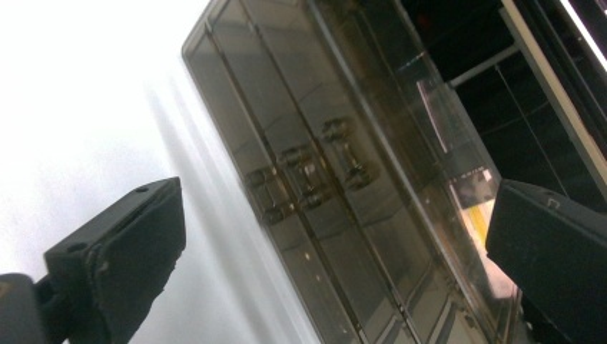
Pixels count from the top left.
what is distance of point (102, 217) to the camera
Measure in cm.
Depth: 6 cm.
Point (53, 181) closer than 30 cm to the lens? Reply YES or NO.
YES.
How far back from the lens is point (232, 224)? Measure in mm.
About 191 mm.
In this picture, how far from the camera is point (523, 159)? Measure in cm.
The camera is 143 cm from point (523, 159).
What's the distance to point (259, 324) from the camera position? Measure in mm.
Point (259, 324) sits about 179 mm away.
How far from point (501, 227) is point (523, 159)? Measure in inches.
65 in or so.
